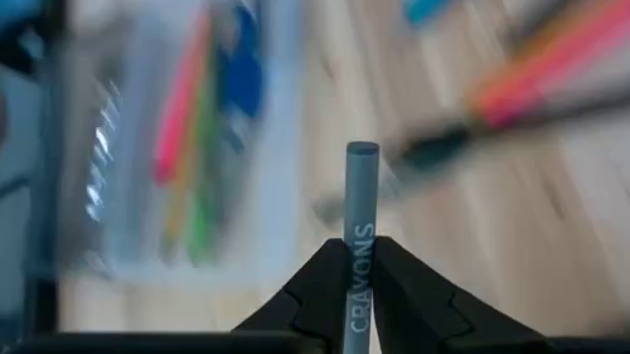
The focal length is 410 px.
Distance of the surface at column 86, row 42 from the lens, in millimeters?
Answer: 392 mm
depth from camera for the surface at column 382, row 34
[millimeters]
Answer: 235 mm
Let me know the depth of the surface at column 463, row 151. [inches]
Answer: 7.7 in
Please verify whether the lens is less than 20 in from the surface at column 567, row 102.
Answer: Yes
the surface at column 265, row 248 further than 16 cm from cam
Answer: Yes
